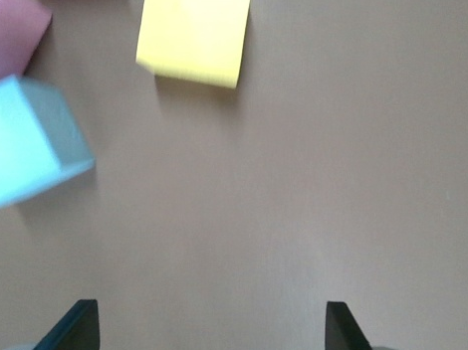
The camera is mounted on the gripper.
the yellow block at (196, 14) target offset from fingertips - 1 cm to the left, 15 cm up, 7 cm forward
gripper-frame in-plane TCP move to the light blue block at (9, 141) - 12 cm to the left, 8 cm up
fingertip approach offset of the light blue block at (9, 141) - 7 cm
